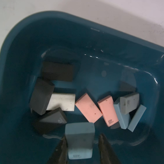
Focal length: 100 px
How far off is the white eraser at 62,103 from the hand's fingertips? roughly 0.07 m
